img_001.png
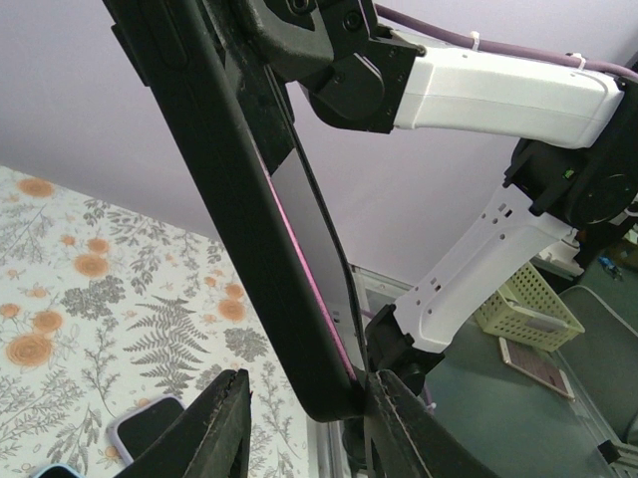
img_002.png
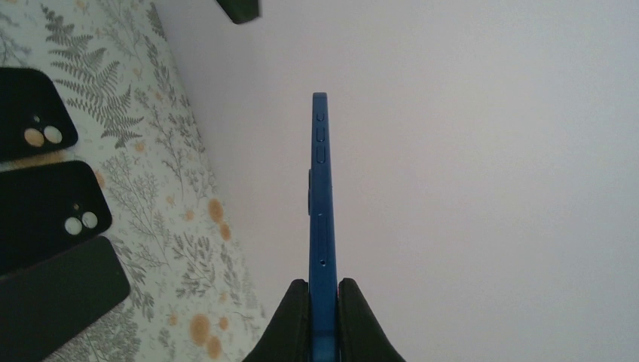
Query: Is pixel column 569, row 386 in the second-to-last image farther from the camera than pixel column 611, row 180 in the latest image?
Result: Yep
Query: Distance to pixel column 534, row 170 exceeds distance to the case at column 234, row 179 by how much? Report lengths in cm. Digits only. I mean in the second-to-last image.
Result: 31.4
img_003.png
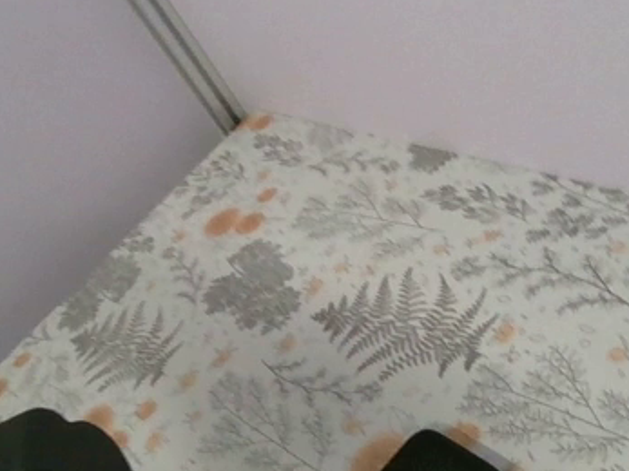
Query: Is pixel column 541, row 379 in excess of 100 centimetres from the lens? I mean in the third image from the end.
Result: Nope
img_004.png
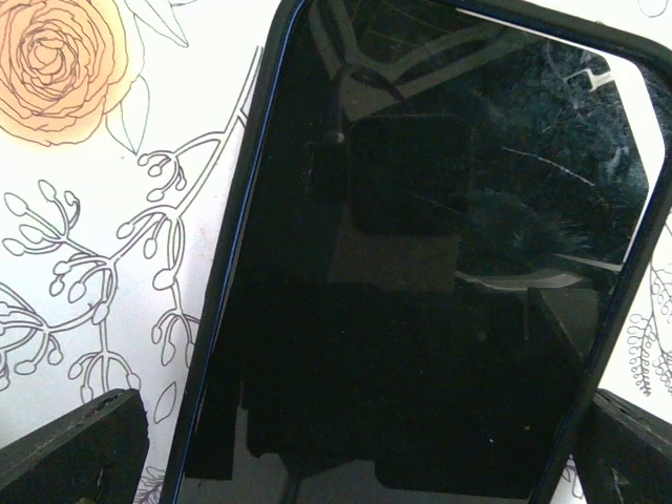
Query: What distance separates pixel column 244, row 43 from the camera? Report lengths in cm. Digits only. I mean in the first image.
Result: 10.1
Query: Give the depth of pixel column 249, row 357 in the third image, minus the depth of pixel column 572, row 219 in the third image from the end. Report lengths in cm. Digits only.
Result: 18.9
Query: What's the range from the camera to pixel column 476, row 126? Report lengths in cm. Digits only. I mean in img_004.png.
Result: 8.7
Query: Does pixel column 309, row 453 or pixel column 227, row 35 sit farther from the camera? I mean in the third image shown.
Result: pixel column 227, row 35
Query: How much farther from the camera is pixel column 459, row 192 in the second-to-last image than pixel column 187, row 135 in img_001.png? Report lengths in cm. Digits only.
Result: 56.8
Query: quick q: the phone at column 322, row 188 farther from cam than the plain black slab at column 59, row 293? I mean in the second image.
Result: Nope
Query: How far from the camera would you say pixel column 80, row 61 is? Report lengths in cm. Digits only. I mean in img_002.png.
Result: 35.4
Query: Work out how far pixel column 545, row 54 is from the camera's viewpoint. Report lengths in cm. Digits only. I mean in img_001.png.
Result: 32.9
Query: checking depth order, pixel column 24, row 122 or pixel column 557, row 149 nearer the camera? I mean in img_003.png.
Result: pixel column 557, row 149
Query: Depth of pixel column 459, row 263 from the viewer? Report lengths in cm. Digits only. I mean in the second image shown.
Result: 50.0
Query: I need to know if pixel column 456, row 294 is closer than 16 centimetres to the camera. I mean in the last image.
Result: Yep
